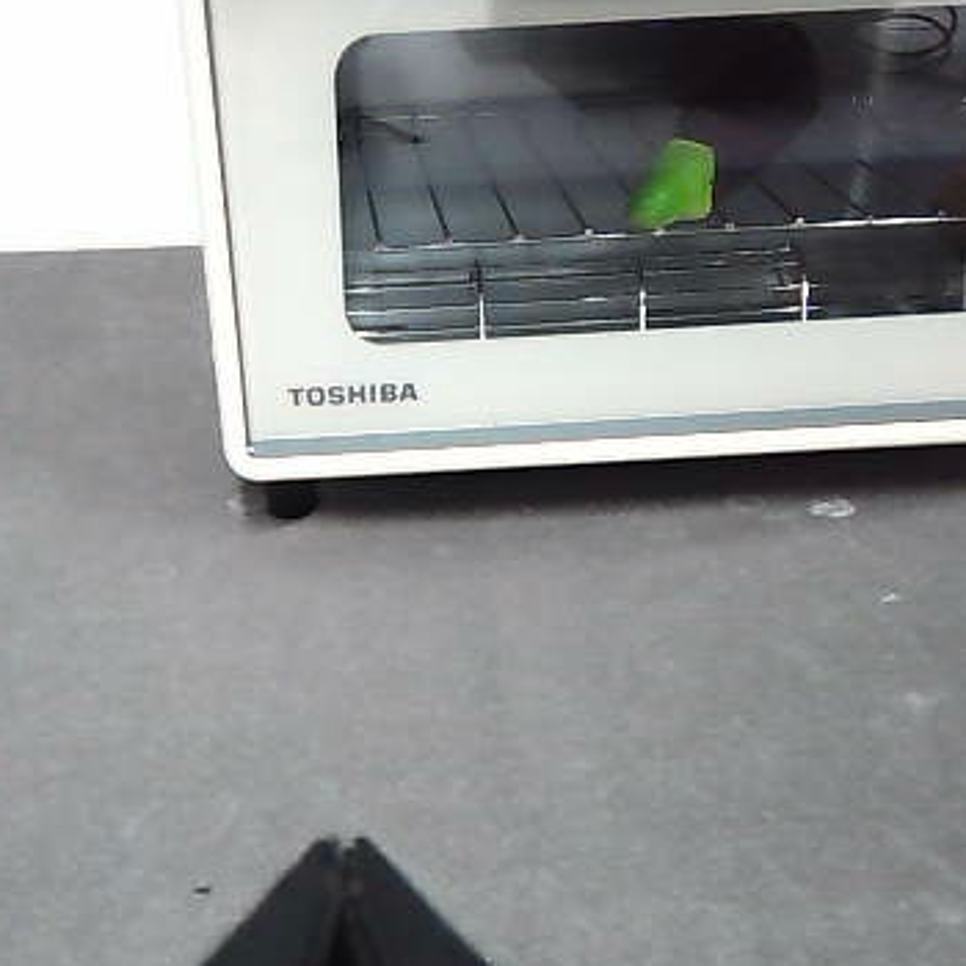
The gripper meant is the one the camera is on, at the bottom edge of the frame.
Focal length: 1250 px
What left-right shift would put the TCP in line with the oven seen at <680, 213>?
101 millimeters right
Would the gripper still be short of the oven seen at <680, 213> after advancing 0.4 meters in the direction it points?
no
